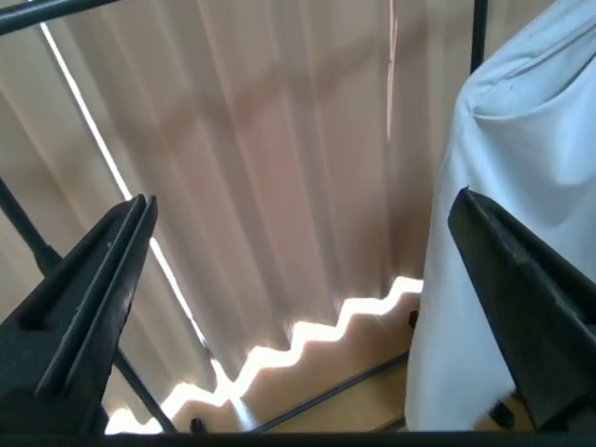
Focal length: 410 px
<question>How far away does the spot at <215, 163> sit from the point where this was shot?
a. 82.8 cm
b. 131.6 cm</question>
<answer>a.</answer>
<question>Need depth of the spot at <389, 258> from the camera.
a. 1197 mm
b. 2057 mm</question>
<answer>a.</answer>
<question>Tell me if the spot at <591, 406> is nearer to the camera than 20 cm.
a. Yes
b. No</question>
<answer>a.</answer>
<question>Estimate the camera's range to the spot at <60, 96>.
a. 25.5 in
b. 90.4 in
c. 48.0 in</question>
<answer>a.</answer>
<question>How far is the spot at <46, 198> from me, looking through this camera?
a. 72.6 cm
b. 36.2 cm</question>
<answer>a.</answer>
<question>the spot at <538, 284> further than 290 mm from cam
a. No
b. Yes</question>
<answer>a.</answer>
